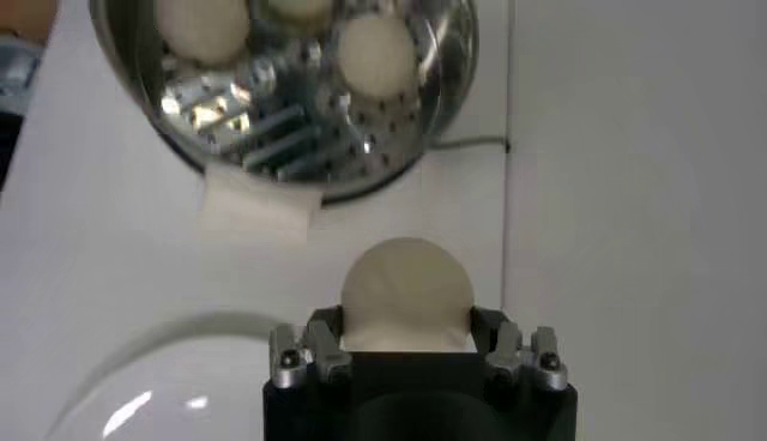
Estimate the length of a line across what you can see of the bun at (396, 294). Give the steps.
Real size ≈ 7.8 cm
Endpoints: (342, 294), (473, 294)
Size in the image = 473 - 342 = 131 px
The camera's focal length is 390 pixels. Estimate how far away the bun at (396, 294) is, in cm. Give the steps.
Distance = focal length * real size / size in the image = 390 * 7.8 / 131 = 23.2 cm
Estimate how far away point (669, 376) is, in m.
0.291
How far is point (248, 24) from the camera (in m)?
0.358
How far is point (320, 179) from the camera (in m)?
0.363
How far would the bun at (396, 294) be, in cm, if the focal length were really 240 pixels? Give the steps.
Distance = focal length * real size / size in the image = 240 * 7.8 / 131 = 14.3 cm
